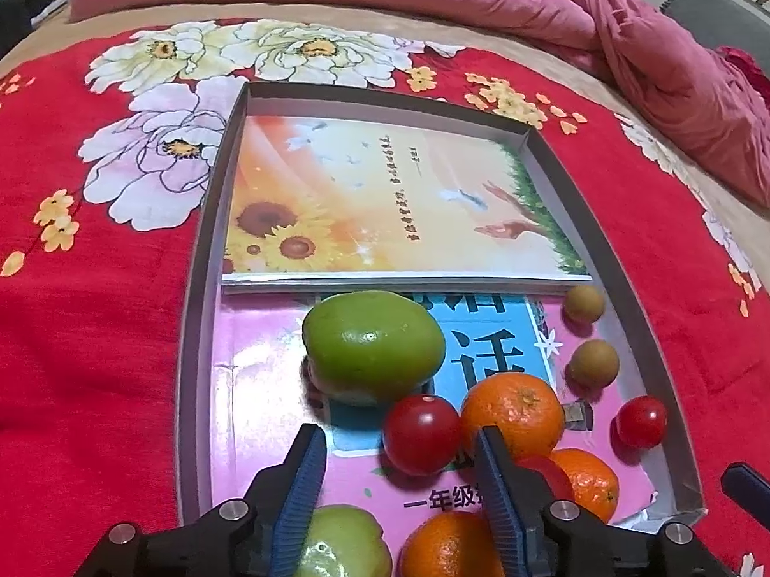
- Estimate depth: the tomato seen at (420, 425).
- 138 millimeters
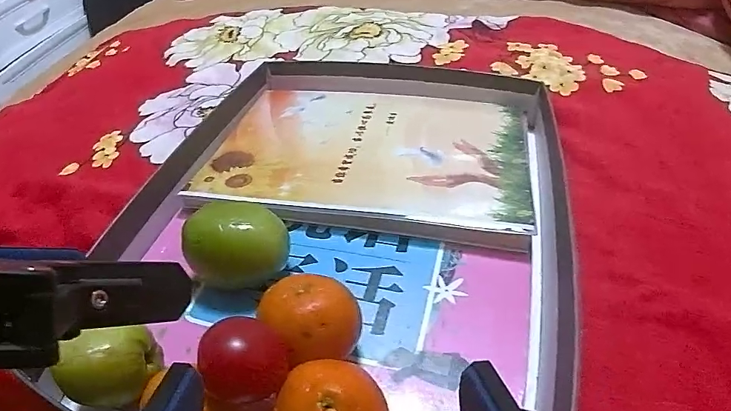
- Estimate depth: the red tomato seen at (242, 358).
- 146 millimeters
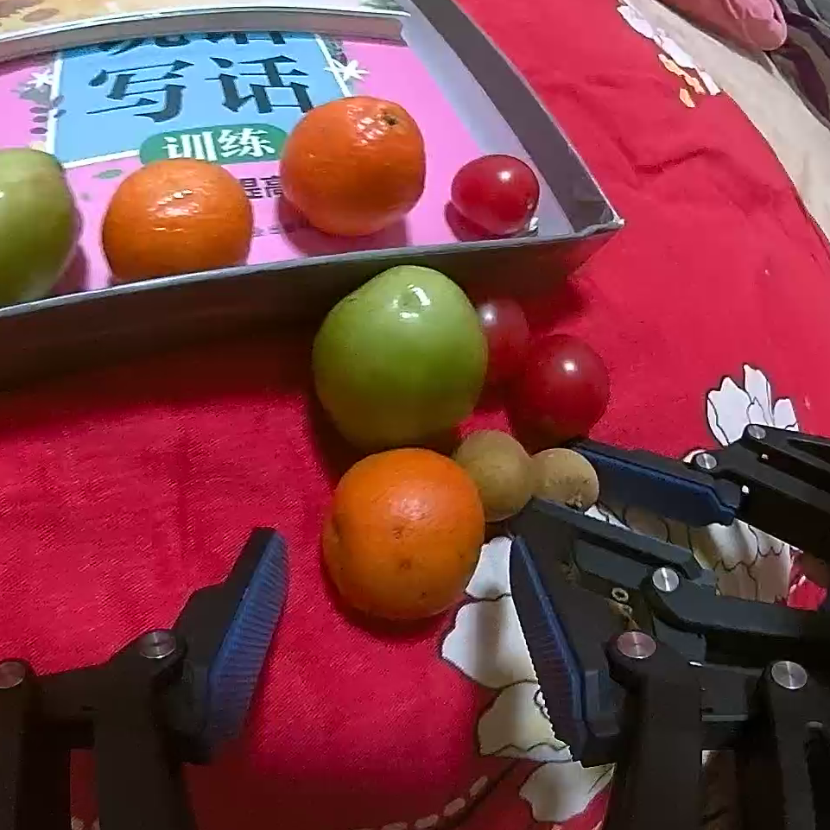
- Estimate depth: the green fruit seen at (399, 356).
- 112 millimeters
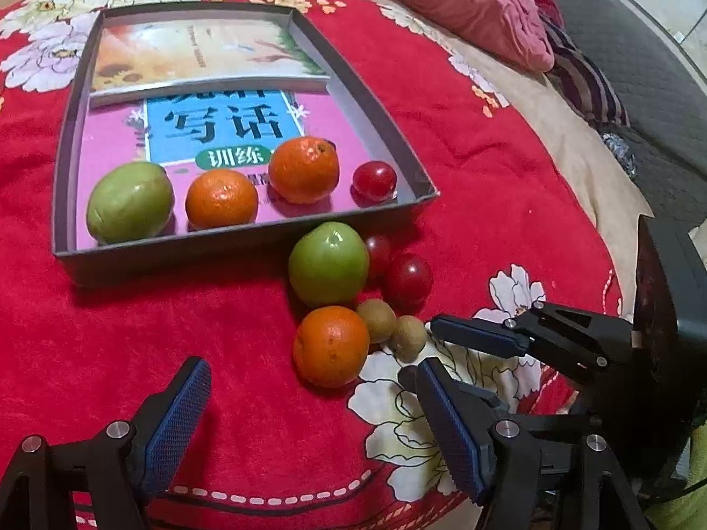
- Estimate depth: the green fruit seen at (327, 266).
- 158 millimeters
